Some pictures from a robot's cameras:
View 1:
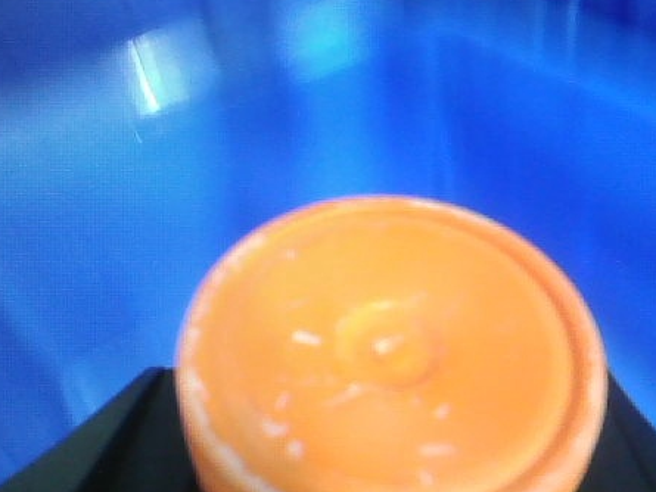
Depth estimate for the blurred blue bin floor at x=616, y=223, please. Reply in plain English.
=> Maybe 14.1 inches.
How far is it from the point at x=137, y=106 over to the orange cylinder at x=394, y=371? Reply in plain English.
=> Estimated: 12.2 inches.
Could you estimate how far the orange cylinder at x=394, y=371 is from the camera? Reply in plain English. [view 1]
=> It's about 3.4 inches away.
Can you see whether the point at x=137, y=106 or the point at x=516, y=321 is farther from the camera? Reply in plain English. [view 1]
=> The point at x=137, y=106 is more distant.
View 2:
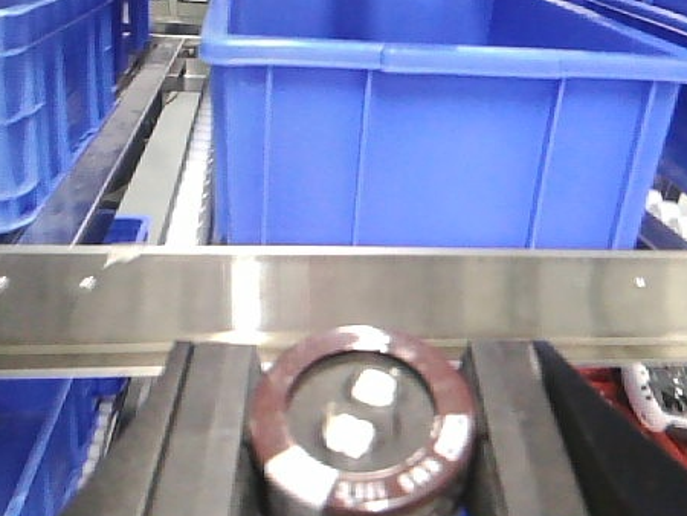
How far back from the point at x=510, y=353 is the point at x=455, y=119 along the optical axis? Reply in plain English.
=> Close to 16.3 inches.
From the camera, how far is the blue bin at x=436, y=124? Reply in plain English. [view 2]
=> Its depth is about 20.6 inches.
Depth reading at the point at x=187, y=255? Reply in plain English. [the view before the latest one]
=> Approximately 16.7 inches.
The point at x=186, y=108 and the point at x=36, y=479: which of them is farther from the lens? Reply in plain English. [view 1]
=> The point at x=186, y=108 is the more distant one.
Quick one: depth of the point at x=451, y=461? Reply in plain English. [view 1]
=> Maybe 3.1 inches.
